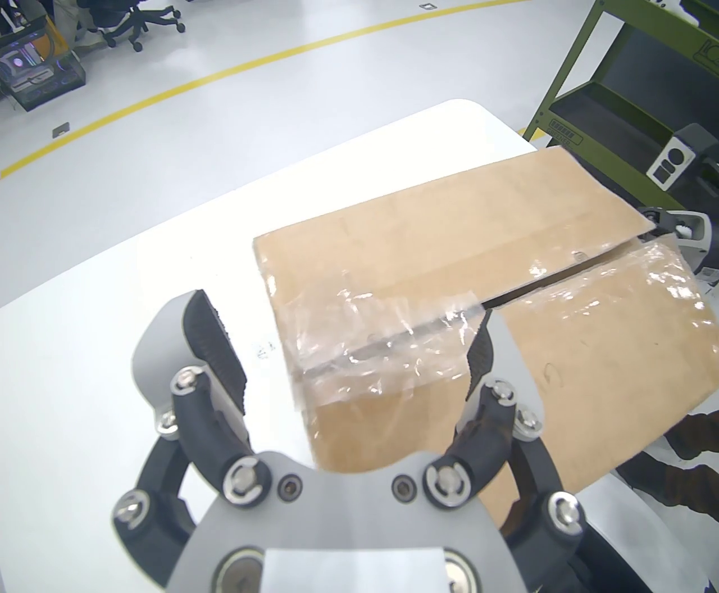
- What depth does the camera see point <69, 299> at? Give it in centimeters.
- Roughly 37.5 centimeters from the viewpoint.
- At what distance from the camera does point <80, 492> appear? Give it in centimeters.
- 28.0 centimeters.
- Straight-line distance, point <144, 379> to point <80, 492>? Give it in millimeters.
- Just about 378 millimeters.
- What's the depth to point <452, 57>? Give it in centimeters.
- Roughly 173.8 centimeters.
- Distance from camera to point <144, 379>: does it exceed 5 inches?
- No.
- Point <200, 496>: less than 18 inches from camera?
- Yes.
